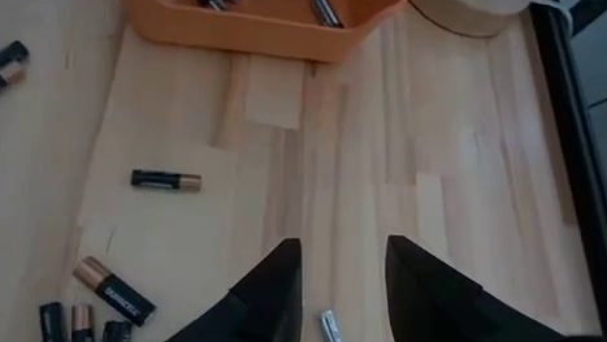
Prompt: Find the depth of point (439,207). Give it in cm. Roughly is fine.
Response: 33 cm

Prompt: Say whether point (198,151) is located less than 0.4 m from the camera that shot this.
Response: Yes

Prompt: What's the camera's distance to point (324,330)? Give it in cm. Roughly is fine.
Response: 26 cm

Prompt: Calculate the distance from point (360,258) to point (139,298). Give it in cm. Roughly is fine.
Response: 14 cm

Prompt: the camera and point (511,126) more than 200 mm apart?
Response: Yes

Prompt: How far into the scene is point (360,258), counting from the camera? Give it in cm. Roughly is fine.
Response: 29 cm

